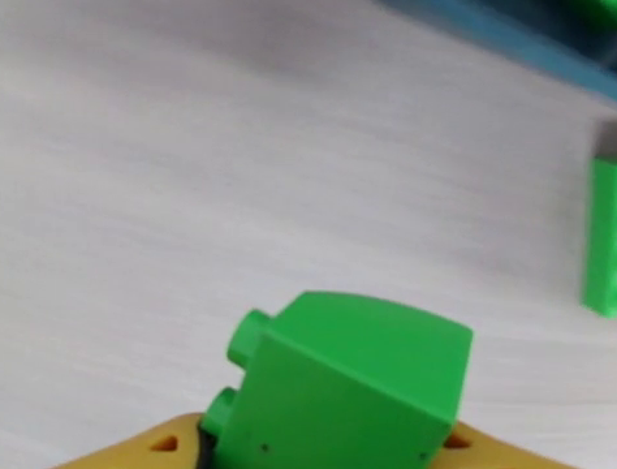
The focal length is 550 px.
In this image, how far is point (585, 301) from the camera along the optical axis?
210mm

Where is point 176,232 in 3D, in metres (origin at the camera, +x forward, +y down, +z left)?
(0.170, 0.000, 0.041)

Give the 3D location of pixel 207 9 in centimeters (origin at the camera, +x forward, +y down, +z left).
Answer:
(15.4, -6.7, 3.0)

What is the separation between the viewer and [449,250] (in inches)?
7.55

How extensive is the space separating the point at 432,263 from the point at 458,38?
78 mm

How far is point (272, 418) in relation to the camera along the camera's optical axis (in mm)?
71

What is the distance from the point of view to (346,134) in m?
0.173

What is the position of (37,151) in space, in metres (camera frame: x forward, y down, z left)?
(0.154, -0.024, 0.085)

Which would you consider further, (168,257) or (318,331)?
(168,257)

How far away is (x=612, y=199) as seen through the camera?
0.186 m

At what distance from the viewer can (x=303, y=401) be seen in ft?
0.229

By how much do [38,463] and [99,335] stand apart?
2.71 inches

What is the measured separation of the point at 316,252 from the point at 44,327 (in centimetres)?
9.7

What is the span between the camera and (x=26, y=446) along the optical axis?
0.588 feet

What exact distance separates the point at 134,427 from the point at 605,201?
0.649 ft

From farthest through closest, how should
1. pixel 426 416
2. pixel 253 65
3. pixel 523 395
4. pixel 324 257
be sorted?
pixel 523 395 → pixel 324 257 → pixel 253 65 → pixel 426 416

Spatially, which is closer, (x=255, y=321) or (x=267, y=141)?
(x=255, y=321)

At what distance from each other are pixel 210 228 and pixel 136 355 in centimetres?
5.2

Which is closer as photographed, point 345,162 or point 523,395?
point 345,162

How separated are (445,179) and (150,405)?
0.131 meters

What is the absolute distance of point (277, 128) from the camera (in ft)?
0.551

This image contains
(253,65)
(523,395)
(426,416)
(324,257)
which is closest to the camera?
(426,416)

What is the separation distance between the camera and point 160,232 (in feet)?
0.554
